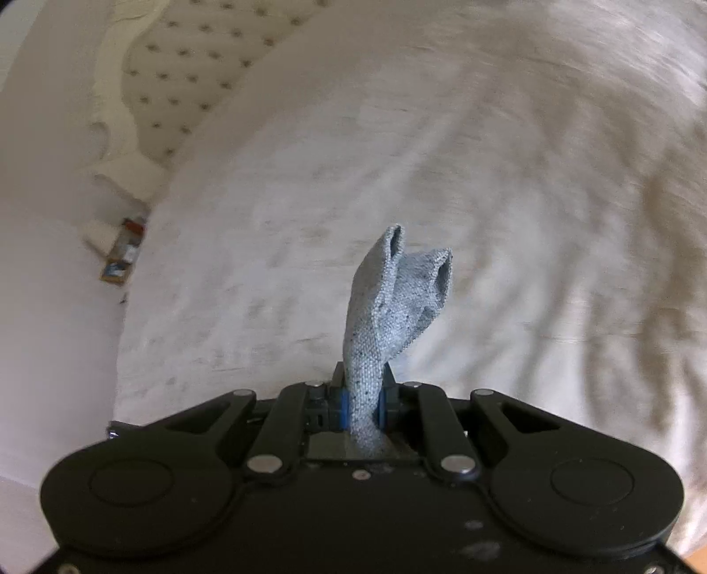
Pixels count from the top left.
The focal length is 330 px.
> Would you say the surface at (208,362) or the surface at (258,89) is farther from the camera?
surface at (258,89)
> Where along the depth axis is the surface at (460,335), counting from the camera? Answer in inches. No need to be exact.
10
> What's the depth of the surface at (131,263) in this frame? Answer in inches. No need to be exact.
68
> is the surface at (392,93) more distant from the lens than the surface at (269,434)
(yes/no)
Yes
